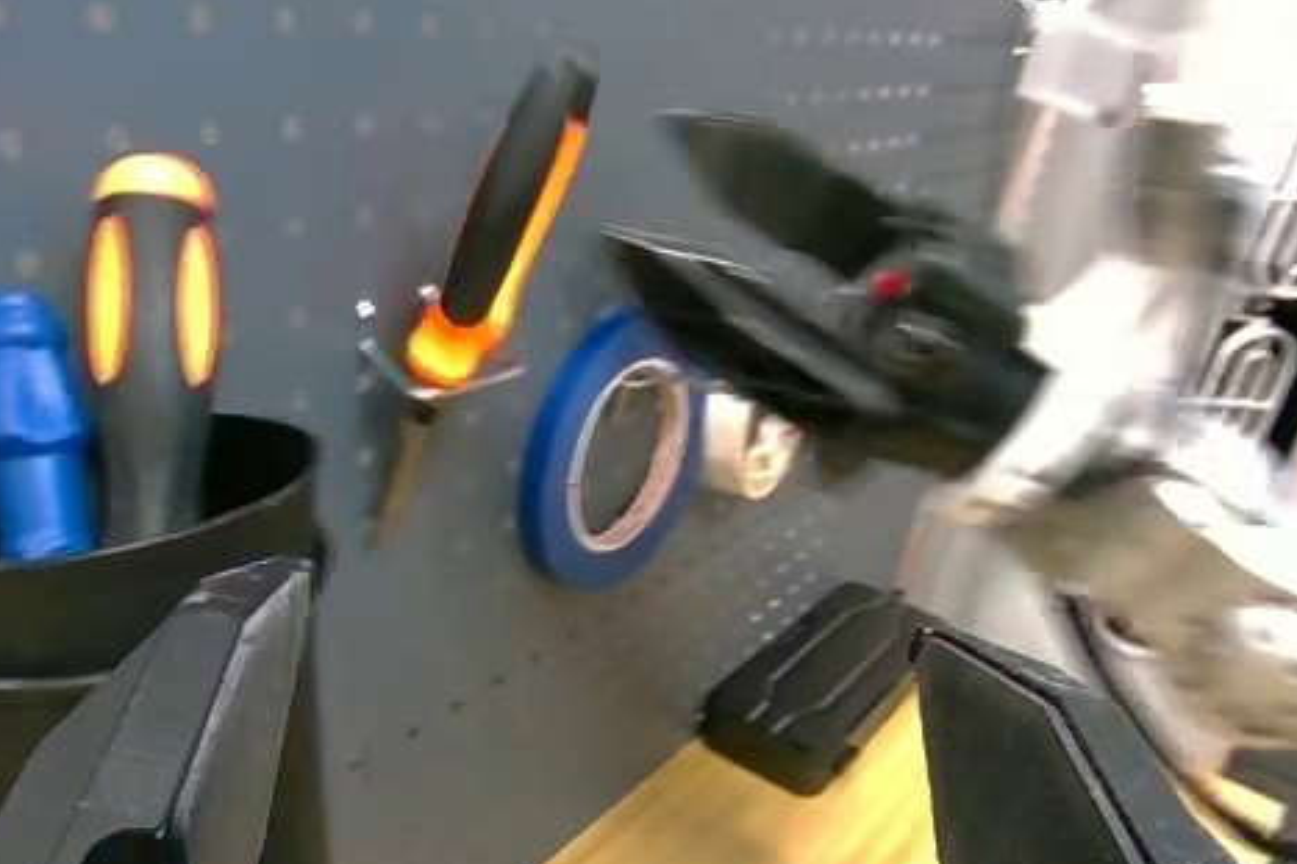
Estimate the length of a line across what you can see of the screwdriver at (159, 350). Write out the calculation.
Real span: about 2.7 cm
Edge pixels: (87, 350), (218, 350)
Span in pixels = 218 - 87 = 131 px
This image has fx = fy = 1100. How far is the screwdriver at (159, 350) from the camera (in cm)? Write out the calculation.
Distance from the camera = focal length * real span / span in pixels = 1100 * 2.7 / 131 = 22.7 cm
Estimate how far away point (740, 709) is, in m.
0.602
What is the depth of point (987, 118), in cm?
63.0
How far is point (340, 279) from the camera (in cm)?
30.2
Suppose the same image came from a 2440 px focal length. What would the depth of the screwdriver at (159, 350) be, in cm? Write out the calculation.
Distance from the camera = focal length * real span / span in pixels = 2440 * 2.7 / 131 = 50.3 cm
